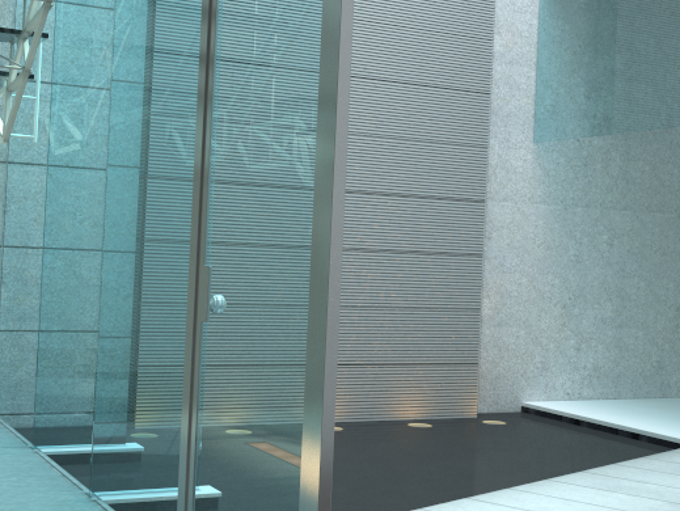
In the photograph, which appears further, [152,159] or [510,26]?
[510,26]

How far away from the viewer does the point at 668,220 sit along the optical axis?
748 cm

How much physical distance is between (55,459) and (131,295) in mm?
1116

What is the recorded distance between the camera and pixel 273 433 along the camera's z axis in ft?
8.39

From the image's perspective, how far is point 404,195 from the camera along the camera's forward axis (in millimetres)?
6412

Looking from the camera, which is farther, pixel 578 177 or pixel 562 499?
pixel 578 177

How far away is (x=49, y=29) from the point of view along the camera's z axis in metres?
4.89

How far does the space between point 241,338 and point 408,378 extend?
3765mm

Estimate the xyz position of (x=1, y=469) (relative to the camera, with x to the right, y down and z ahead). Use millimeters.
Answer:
(-1241, 787, 4364)

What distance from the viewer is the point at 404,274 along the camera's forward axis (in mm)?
6415

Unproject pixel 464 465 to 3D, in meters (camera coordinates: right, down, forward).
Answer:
(0.55, 0.92, 5.11)

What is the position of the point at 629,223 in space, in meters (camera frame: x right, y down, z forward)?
(1.85, -0.20, 7.33)

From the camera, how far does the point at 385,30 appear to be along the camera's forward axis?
20.8ft

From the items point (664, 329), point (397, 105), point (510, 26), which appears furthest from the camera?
point (664, 329)

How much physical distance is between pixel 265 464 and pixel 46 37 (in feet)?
8.54

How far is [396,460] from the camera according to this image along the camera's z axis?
5181 mm

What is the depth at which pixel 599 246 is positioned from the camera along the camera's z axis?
7.23 meters

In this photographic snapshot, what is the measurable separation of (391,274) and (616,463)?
1846mm

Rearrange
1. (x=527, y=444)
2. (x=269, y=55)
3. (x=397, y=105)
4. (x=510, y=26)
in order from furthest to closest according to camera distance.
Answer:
1. (x=510, y=26)
2. (x=397, y=105)
3. (x=527, y=444)
4. (x=269, y=55)

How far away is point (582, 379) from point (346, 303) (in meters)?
1.82

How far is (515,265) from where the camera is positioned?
696cm

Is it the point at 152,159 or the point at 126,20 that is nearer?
the point at 152,159

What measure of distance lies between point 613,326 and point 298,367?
518 centimetres
